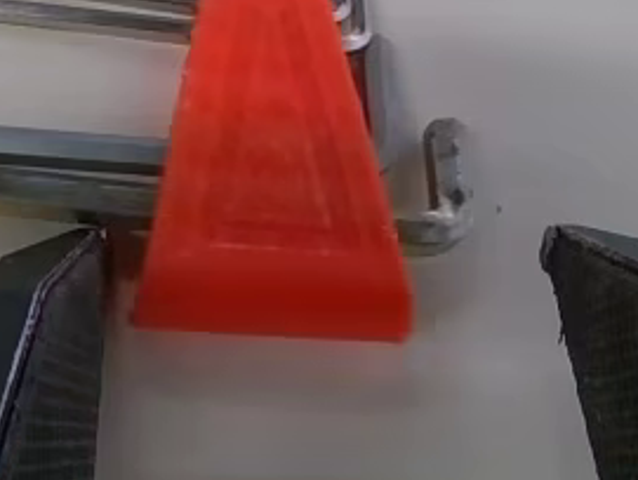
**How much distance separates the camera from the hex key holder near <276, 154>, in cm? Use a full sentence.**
The camera depth at the hex key holder near <276, 154> is 10.0 cm.

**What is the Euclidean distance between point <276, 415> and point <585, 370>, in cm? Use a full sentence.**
As the crow flies, point <276, 415> to point <585, 370> is 3.2 cm.

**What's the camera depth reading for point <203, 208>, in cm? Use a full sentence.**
Point <203, 208> lies at roughly 9.5 cm from the camera.

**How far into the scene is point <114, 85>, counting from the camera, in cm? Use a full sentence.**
The picture puts point <114, 85> at a depth of 11.4 cm.

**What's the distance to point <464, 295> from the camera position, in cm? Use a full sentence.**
The camera is separated from point <464, 295> by 11.4 cm.

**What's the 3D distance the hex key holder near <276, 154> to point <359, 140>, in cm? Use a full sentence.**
Measured point to point, the hex key holder near <276, 154> and point <359, 140> are 0.9 cm apart.

